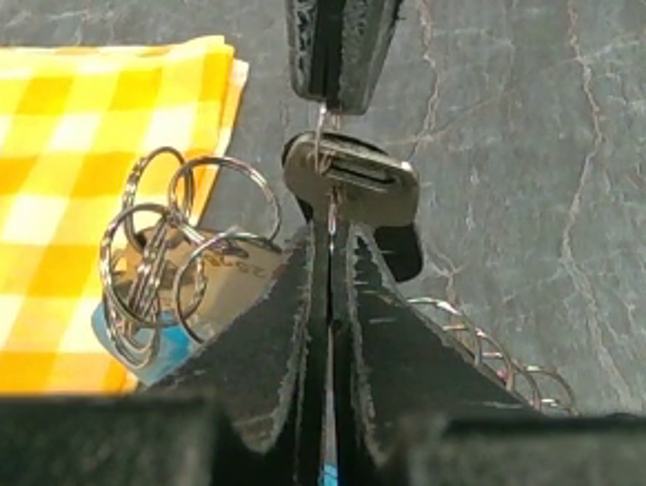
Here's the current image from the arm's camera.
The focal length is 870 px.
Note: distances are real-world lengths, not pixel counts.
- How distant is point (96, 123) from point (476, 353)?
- 21.5 cm
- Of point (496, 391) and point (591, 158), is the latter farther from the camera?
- Yes
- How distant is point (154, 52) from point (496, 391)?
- 38.2 cm
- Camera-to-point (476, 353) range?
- 31.5 cm
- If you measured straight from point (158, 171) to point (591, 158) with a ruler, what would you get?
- 18.7 cm
